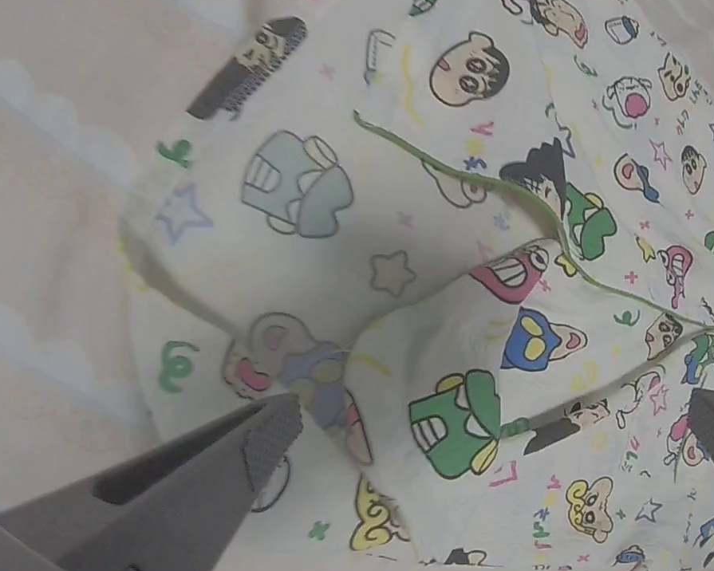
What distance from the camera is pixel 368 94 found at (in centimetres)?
18.1

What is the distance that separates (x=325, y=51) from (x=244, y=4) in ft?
0.144

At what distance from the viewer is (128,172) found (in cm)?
15.9

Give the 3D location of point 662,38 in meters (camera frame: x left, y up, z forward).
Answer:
(-0.257, 0.213, 0.249)

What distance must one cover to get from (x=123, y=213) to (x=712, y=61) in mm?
506

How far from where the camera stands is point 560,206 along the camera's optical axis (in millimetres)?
183

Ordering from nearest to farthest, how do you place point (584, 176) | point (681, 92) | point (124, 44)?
point (124, 44)
point (584, 176)
point (681, 92)

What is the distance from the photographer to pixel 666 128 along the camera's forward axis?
0.804 feet

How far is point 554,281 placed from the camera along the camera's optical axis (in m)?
0.207

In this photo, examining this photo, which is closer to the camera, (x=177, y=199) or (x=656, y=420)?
(x=177, y=199)

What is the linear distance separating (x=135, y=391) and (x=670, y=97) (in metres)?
0.392

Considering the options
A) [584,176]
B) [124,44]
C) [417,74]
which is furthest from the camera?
[584,176]

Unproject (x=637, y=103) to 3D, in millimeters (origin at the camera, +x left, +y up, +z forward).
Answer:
(-195, 127, 228)

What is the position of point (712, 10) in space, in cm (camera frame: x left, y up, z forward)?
(-39.8, 31.4, 28.6)

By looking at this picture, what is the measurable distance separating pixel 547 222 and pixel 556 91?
8.4 cm

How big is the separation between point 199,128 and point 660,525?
375 millimetres

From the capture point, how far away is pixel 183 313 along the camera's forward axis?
0.165 m

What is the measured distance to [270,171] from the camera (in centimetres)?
17.3

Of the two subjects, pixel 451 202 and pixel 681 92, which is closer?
pixel 451 202

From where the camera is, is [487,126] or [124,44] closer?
[124,44]

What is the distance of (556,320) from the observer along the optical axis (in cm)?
20.7

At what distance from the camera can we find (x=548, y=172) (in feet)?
0.585

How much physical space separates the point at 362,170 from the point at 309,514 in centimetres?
14.9
